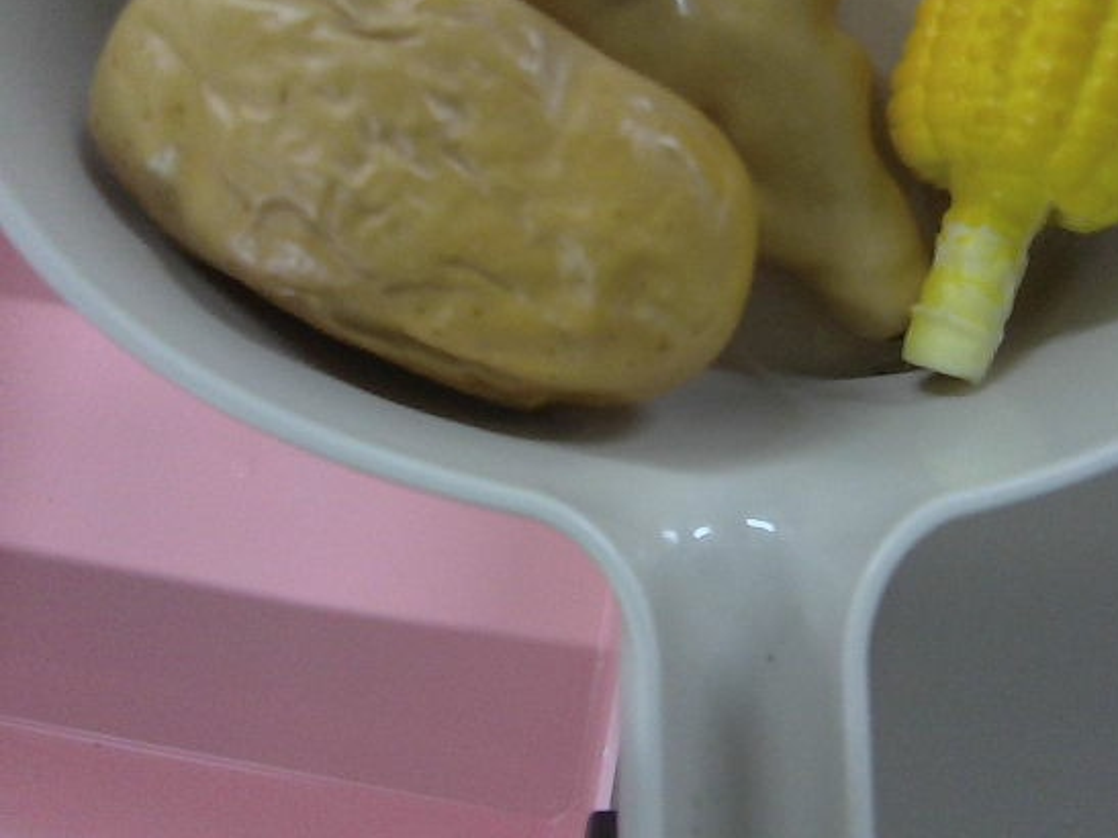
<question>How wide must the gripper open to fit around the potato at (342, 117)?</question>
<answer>51 mm</answer>
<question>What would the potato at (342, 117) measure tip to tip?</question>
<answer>91 mm</answer>
